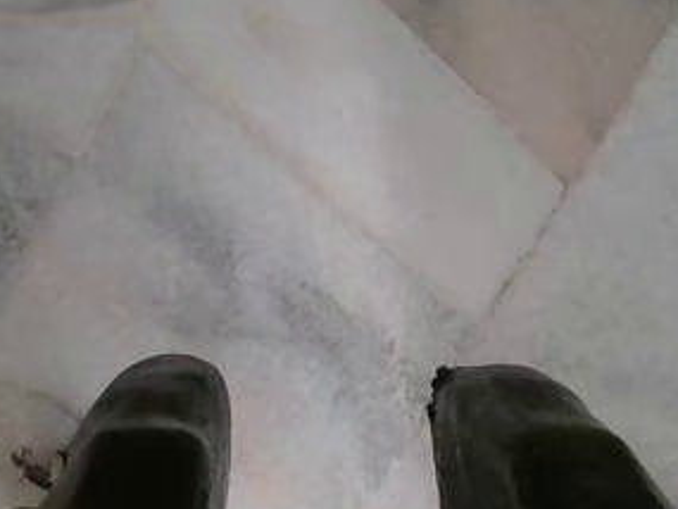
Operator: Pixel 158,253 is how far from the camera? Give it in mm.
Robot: ~632mm
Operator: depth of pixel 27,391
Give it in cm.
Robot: ~62.0cm
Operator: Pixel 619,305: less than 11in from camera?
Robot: no
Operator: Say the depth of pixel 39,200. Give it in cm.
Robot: ~62.3cm
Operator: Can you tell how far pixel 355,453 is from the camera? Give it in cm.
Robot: ~65.3cm
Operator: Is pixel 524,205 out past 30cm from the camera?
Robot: yes
